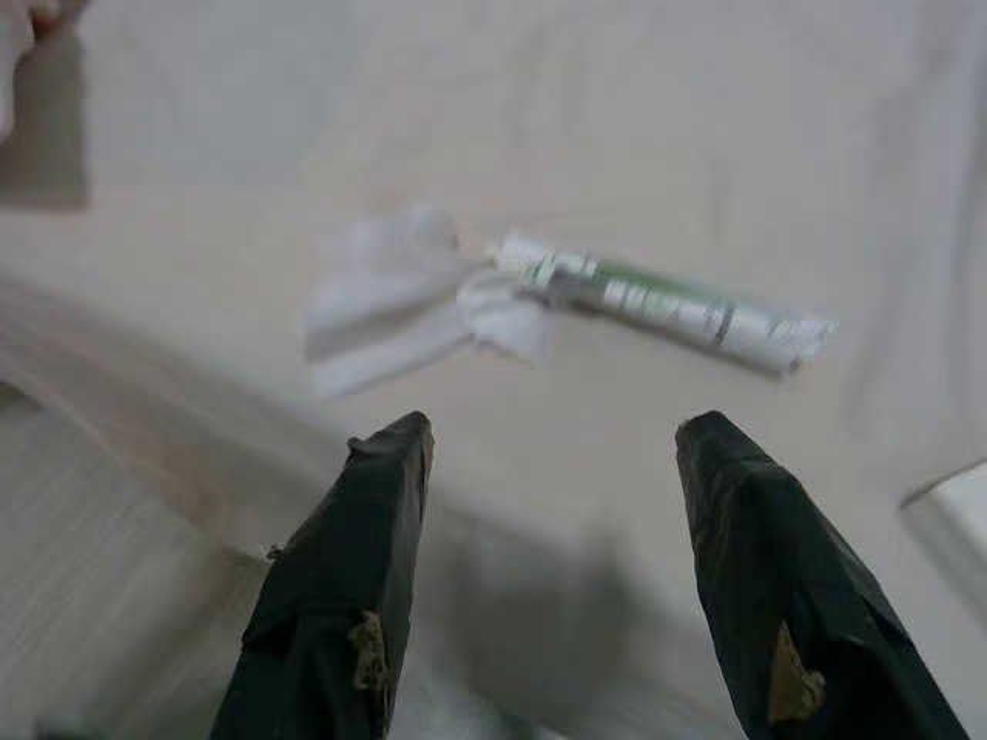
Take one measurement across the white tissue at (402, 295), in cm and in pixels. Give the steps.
Actual size ≈ 9.7 cm
Edge pixels: (305, 313), (510, 275)
Size in pixels = √((510 − 305)² + (313 − 275)²) = 208 px
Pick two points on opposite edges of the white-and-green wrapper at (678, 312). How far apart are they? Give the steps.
Actual size ≈ 14.4 cm
Edge pixels: (497, 263), (817, 350)
Size in pixels = √((817 − 497)² + (350 − 263)²) = 332 px
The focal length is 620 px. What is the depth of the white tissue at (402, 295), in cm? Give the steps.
Depth = focal length × actual size ÷ size in pixels = 620 × 9.7 ÷ 208 = 28.9 cm
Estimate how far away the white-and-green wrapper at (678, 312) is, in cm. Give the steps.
Depth = focal length × actual size ÷ size in pixels = 620 × 14.4 ÷ 332 = 26.9 cm
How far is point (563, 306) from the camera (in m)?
0.283
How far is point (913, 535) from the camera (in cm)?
22.4
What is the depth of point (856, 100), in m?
0.343
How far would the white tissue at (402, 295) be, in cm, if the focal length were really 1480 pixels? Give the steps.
Depth = focal length × actual size ÷ size in pixels = 1480 × 9.7 ÷ 208 = 69.0 cm
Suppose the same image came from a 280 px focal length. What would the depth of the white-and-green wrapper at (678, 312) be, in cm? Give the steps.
Depth = focal length × actual size ÷ size in pixels = 280 × 14.4 ÷ 332 = 12.1 cm
